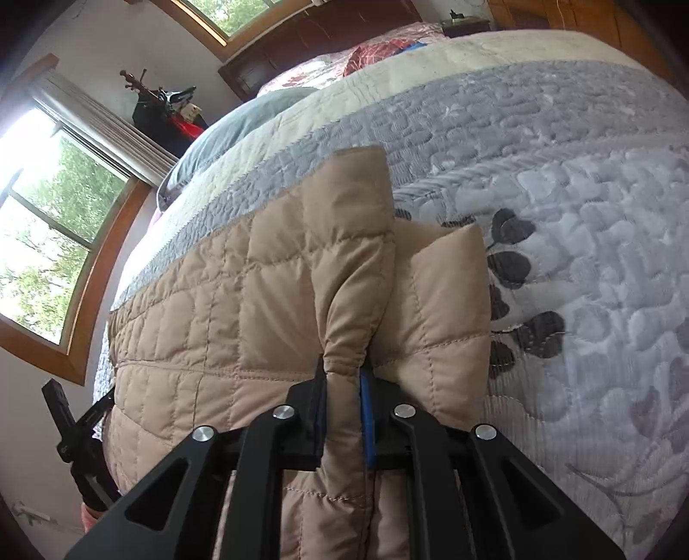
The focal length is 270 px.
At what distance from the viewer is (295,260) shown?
14.1cm

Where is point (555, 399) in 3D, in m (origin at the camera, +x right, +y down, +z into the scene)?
(0.091, 0.046, 0.080)

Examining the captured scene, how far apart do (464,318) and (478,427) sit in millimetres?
39

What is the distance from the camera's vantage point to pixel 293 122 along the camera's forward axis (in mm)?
332

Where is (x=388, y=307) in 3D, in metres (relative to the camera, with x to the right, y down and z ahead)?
(0.018, 0.006, 0.107)

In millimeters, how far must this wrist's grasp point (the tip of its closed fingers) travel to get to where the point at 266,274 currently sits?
71

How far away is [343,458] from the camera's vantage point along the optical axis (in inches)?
3.29

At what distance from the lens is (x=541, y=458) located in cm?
7.2

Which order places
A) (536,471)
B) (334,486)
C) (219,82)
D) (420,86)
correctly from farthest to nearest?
(219,82), (420,86), (334,486), (536,471)

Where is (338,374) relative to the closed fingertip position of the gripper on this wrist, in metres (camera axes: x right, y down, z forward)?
(-0.004, -0.005, -0.030)

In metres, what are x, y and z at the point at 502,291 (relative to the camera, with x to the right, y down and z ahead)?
(0.076, -0.001, 0.110)

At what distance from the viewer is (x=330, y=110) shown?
0.942ft

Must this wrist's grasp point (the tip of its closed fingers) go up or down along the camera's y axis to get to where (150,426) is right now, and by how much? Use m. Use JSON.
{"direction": "down", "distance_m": 0.076}

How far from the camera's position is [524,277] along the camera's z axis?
0.348 feet

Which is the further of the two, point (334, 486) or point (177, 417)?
point (177, 417)

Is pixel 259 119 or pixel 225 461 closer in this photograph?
pixel 225 461

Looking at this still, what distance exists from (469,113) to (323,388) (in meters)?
0.224

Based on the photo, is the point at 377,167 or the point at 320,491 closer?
the point at 320,491

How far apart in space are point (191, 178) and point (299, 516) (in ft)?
3.360

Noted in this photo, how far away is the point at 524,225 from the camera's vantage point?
114 millimetres

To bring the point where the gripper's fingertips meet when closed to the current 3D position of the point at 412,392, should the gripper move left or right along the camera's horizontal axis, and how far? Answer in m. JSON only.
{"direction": "right", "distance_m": 0.024}

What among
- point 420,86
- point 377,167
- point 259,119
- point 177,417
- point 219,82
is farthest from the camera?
point 219,82

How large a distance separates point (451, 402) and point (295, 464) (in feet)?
0.184

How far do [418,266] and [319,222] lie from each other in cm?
5.6

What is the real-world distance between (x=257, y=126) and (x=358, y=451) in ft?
2.688

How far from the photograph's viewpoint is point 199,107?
168.6 cm

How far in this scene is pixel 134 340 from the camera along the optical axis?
0.224 m
